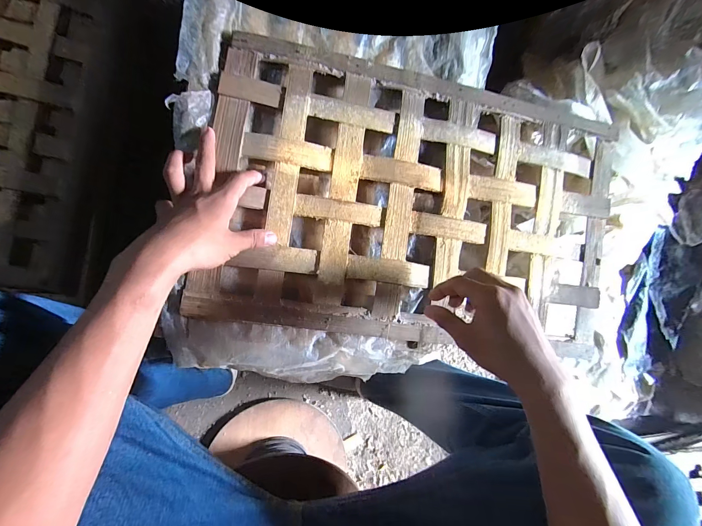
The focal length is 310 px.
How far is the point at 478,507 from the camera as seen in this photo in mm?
313

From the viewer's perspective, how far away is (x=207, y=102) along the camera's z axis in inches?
13.88

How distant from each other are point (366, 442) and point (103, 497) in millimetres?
568

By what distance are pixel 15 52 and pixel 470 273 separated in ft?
2.166

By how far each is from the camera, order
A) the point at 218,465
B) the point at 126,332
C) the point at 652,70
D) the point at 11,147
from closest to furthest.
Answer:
the point at 126,332, the point at 218,465, the point at 11,147, the point at 652,70

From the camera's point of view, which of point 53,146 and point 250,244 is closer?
point 250,244

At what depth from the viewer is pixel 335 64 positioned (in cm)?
37.5

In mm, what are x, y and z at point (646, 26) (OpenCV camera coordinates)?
(584, -467, 614)

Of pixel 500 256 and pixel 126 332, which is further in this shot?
pixel 500 256

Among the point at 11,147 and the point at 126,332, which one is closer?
the point at 126,332

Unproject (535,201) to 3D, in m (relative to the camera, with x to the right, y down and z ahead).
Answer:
(0.252, -0.084, 0.424)

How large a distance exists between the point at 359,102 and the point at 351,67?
0.041 meters

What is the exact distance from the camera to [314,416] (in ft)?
2.205

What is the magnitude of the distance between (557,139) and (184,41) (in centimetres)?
48.4

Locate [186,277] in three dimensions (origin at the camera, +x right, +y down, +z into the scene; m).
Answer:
(-0.184, 0.016, 0.347)

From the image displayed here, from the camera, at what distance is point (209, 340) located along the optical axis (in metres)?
0.362

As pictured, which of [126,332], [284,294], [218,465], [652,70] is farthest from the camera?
[652,70]

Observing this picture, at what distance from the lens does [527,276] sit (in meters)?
0.423

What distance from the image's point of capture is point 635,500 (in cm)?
31.8

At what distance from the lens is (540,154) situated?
0.424 m

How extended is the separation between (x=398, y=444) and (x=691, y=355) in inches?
43.75

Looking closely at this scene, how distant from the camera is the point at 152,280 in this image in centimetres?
24.0

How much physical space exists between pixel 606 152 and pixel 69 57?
0.773 meters
